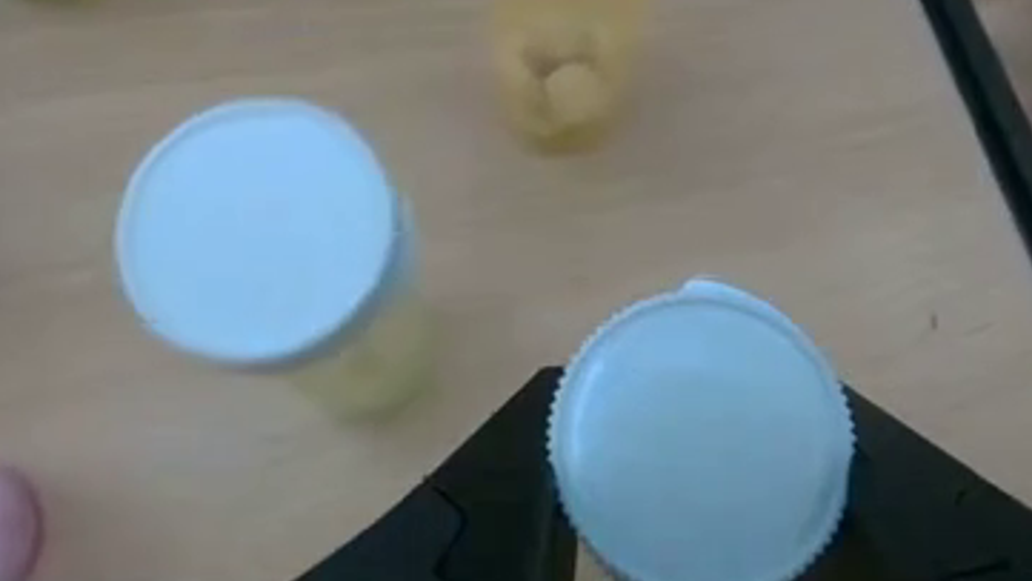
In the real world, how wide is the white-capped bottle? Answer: 2.7 cm
